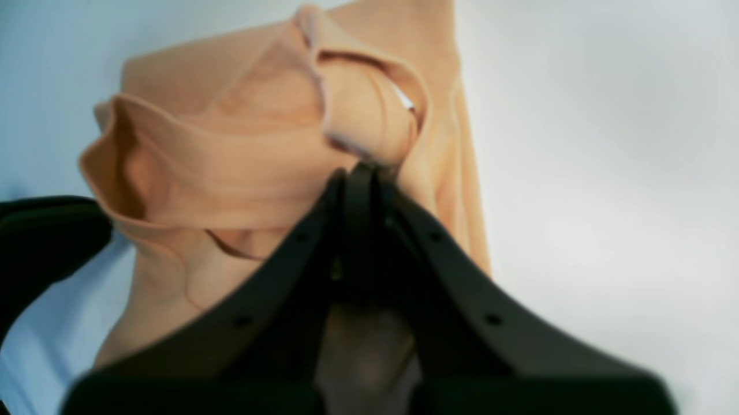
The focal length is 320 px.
camera to the point at (294, 277) distance pls
Answer:
7.1 cm.
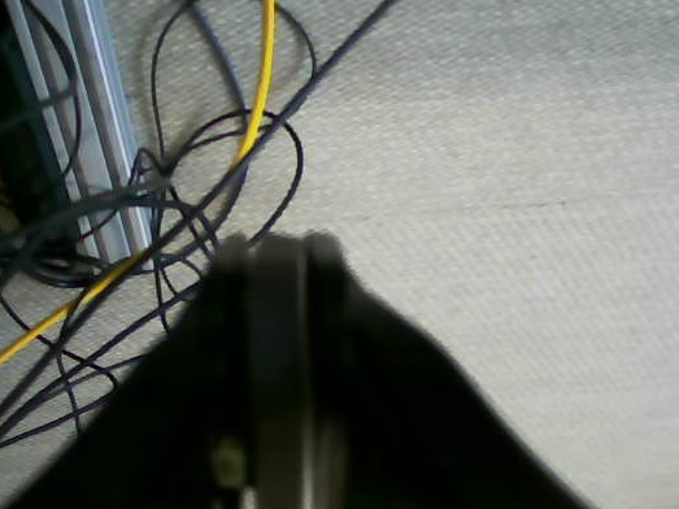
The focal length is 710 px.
camera to the point at (601, 168) distance pls
Answer:
55.1 cm.
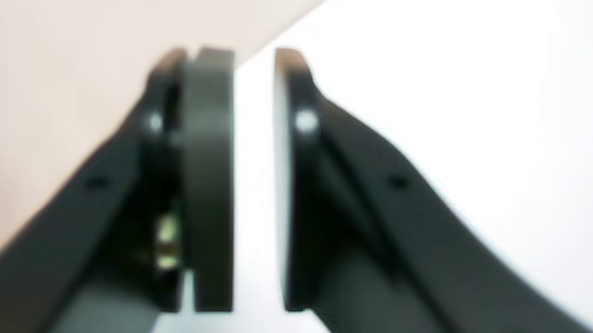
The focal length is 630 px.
camera to the point at (570, 136) distance pls
Answer:
20.6 cm.
